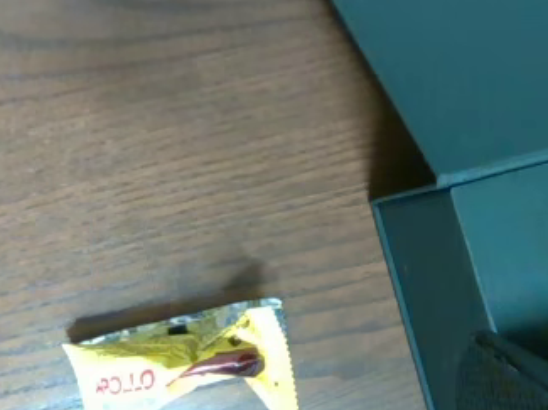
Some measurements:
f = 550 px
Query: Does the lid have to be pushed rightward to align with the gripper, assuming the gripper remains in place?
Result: no
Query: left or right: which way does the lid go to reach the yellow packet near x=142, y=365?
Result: left
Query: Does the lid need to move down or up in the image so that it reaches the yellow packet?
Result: down
